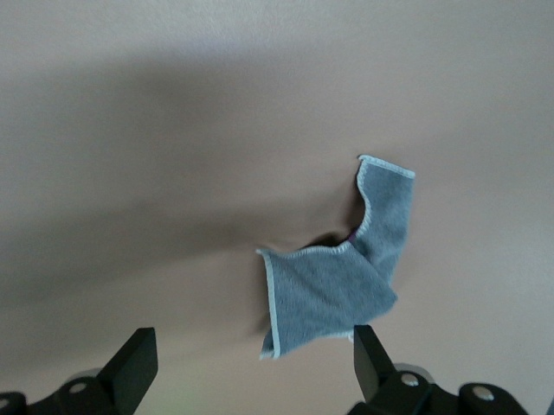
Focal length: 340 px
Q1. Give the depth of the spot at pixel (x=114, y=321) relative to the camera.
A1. About 11.3 in.

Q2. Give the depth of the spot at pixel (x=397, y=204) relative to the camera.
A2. About 10.8 in.

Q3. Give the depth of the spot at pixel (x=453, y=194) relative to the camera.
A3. About 11.5 in.

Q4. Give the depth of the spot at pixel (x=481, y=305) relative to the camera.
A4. About 14.5 in.

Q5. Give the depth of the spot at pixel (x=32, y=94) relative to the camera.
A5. About 7.9 in.

